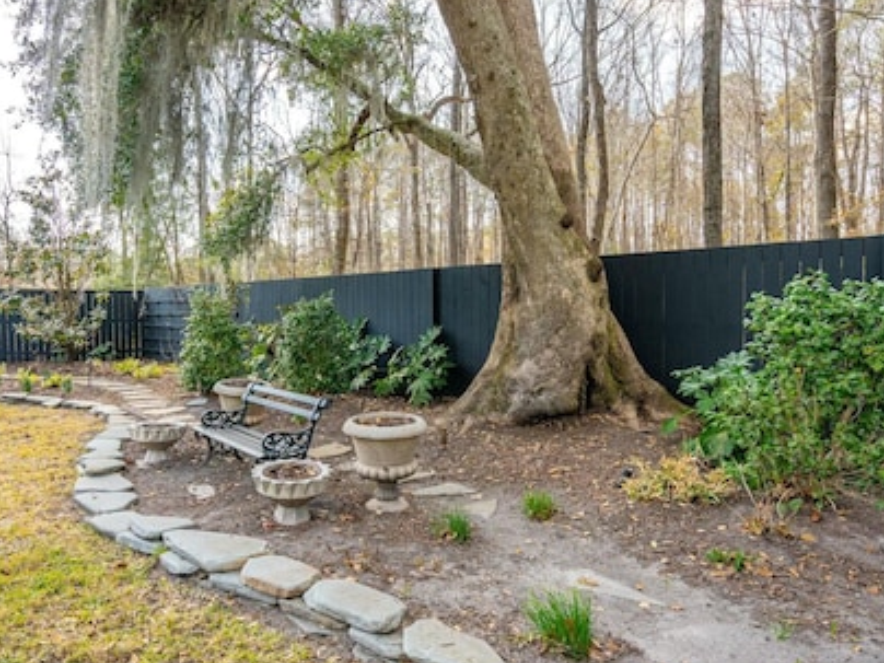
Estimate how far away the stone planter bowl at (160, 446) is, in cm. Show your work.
Edges: (131, 431), (185, 431)
Real size ≈ 35.8 cm
Apparent size = 185 − 131 = 54 px
Focal length ≈ 600 px
Distance from the camera = focal length × real size ÷ apparent size = 600 × 35.8 ÷ 54 = 397.8 cm
